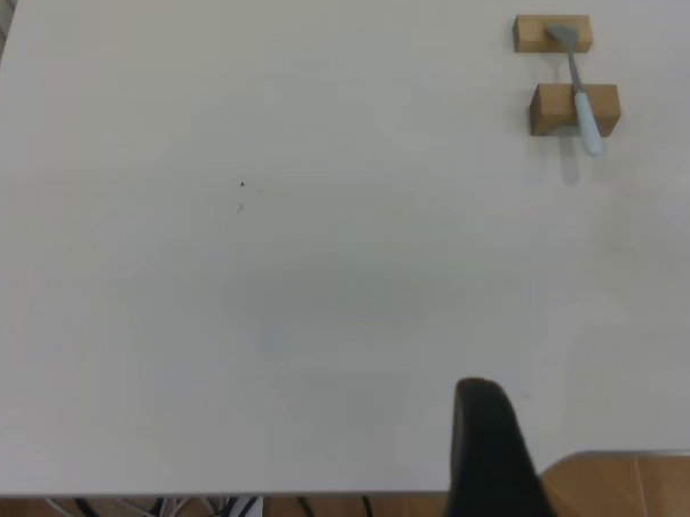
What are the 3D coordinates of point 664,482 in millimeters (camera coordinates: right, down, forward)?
(487, 342, 1075)

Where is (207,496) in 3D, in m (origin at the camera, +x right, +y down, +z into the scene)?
(-0.089, 0.156, 0.457)

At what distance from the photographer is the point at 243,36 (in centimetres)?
62.1

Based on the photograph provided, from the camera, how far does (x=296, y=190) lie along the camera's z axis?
551 mm

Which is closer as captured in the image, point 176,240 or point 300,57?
point 176,240

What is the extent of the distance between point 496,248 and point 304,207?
0.149 metres

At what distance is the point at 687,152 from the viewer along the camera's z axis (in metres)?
0.559

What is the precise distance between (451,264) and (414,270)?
0.028 m

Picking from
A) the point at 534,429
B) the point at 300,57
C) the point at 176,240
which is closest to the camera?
the point at 534,429

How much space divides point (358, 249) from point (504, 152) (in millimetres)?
145

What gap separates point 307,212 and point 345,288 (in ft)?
0.234

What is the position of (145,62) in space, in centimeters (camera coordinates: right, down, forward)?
(-17.1, -16.9, 61.0)

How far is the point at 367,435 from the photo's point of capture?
467 millimetres

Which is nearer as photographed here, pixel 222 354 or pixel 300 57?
pixel 222 354

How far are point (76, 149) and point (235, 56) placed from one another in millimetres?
155

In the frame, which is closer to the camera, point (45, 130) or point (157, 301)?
point (157, 301)

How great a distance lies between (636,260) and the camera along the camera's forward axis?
0.519 m

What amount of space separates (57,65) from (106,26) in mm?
56

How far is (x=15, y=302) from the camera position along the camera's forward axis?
0.514 m

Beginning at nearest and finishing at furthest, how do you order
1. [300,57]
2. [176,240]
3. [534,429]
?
[534,429]
[176,240]
[300,57]

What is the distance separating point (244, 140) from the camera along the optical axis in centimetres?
57.3

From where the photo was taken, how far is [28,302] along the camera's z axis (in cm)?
51.4

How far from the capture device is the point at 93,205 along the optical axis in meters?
0.549
